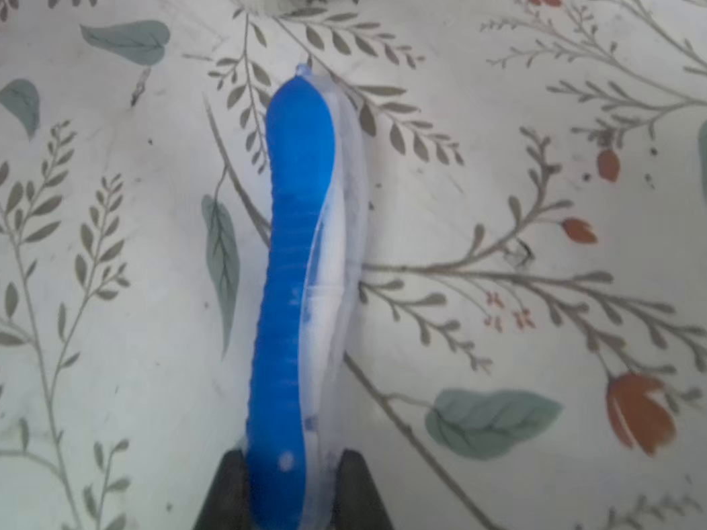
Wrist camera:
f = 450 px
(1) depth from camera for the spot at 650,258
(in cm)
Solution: roughly 13.2 centimeters
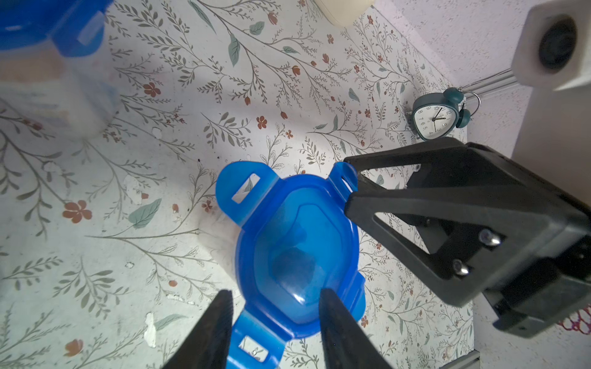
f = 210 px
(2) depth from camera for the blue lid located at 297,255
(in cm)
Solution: roughly 12.3 centimeters
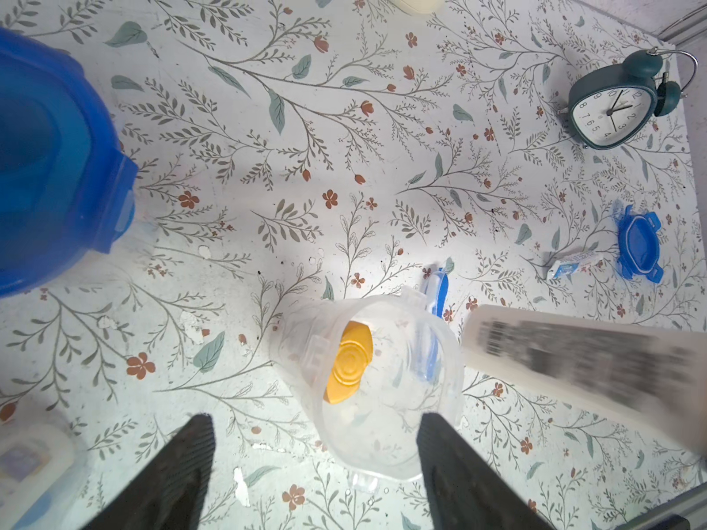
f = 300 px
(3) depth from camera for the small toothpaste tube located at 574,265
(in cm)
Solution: roughly 39.6 centimeters
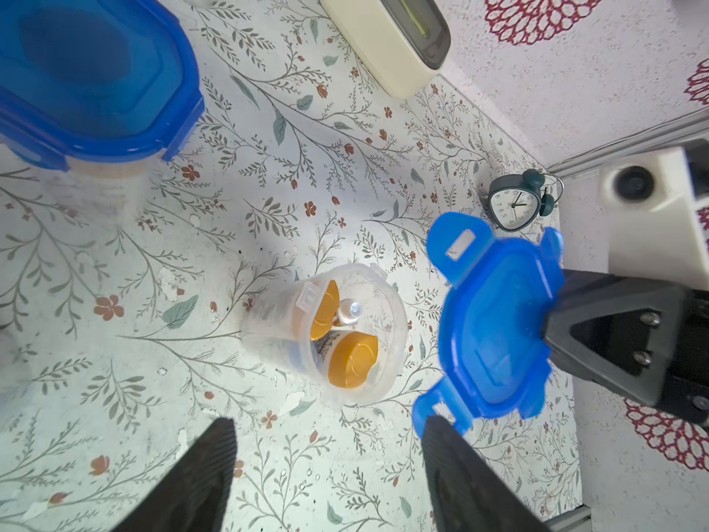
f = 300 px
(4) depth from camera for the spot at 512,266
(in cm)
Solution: roughly 15.5 centimeters
